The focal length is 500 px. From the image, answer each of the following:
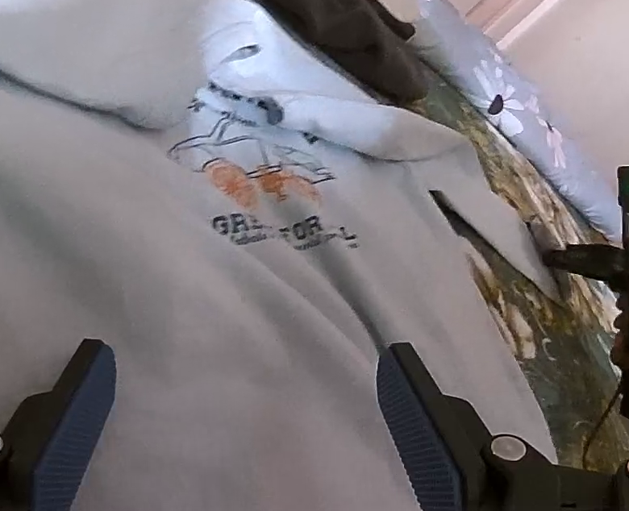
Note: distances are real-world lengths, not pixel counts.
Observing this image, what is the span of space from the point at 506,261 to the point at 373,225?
0.208 metres

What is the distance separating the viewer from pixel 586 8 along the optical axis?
100.37 inches

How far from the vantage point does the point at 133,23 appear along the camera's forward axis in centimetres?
18.8

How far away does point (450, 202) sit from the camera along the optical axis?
367 mm

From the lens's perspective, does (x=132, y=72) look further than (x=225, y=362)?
Yes

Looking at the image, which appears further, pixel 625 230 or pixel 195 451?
pixel 625 230

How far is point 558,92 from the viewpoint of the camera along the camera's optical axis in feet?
8.677

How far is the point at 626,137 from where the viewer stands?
2.186 meters

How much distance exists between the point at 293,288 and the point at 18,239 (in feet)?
0.341

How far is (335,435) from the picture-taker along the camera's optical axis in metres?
0.171

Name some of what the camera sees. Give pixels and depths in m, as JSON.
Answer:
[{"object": "pale blue sweatshirt", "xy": [200, 359], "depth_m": 0.144}]

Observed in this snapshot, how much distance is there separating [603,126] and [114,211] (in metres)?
2.823

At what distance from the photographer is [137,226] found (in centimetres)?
15.1

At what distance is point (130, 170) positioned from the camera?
0.537 ft

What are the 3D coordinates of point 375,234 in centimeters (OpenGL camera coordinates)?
(3.2, 1.0, -25.9)

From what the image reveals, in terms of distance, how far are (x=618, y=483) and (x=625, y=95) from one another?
2872 millimetres

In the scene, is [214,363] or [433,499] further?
[214,363]

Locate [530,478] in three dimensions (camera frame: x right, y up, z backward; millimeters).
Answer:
(38, -38, -73)
